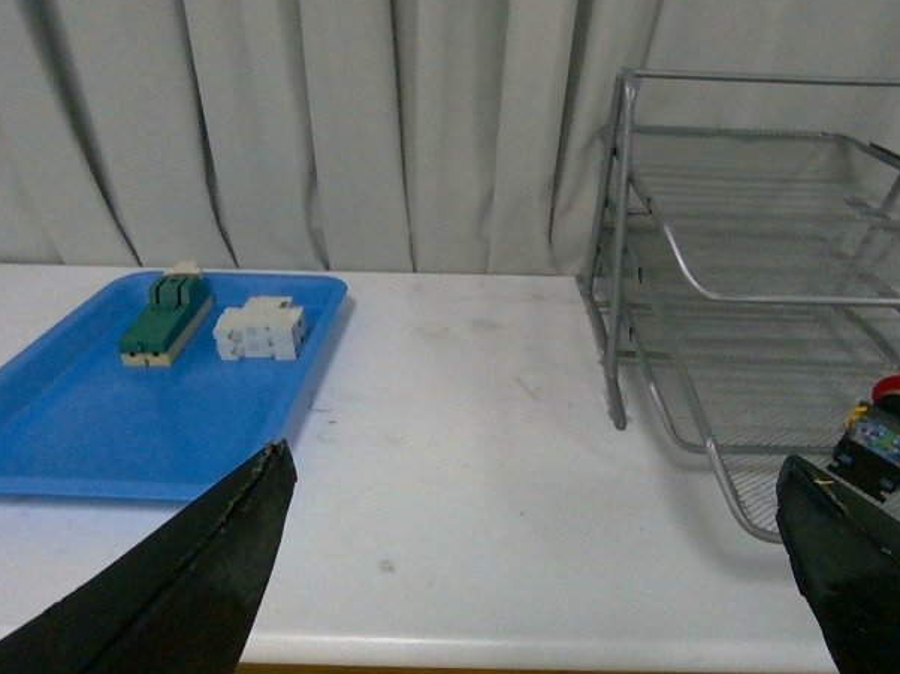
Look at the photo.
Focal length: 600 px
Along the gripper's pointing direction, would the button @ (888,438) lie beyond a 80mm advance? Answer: Yes.
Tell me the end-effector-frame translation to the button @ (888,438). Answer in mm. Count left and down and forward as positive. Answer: [-213, 141, 164]
